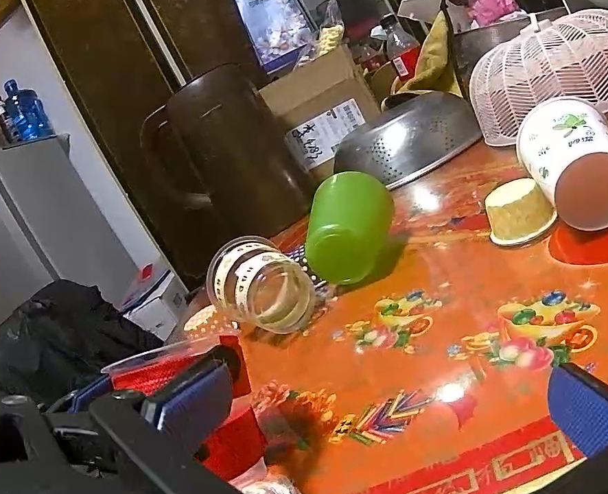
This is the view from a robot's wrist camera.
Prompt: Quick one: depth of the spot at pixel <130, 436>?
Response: 0.079 m

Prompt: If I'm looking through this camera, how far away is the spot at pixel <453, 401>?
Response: 0.226 m

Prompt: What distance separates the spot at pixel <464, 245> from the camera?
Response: 0.362 m

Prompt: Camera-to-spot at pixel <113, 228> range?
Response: 1.988 m

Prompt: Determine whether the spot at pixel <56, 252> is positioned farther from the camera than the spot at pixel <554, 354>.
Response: Yes

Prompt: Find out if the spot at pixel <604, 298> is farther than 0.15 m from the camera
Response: Yes

